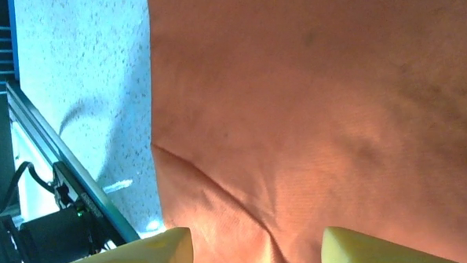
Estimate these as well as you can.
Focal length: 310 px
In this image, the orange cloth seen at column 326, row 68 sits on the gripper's right.
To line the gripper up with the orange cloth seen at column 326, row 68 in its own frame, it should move 33 mm to the right and 34 mm up.
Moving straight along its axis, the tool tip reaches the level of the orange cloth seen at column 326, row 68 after 72 mm.
